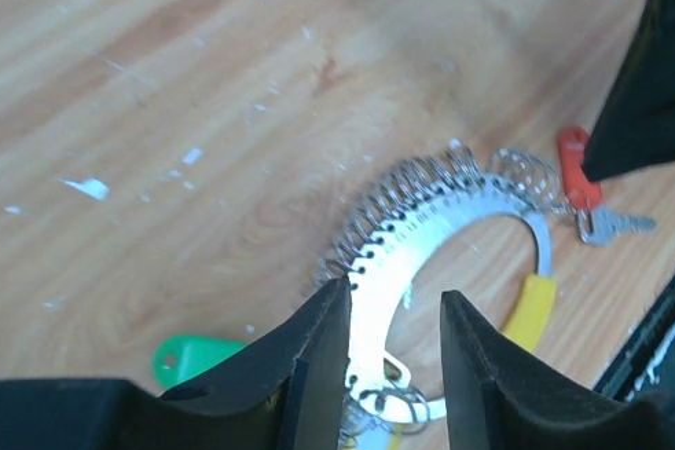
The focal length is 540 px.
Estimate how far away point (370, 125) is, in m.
0.261
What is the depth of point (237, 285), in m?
0.227
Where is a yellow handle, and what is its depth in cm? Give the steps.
Pixel: (525, 325)
Edge pixels: (515, 304), (548, 319)
Apparent size = sqrt((548 - 515)**2 + (319 - 304)**2) = 36 px
True size ~ 1.8 cm
Depth = focal length * true size / apparent size = 540 * 1.8 / 36 = 27.0 cm
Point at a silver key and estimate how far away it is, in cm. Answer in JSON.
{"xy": [601, 225], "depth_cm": 28.9}
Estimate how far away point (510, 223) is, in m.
0.274
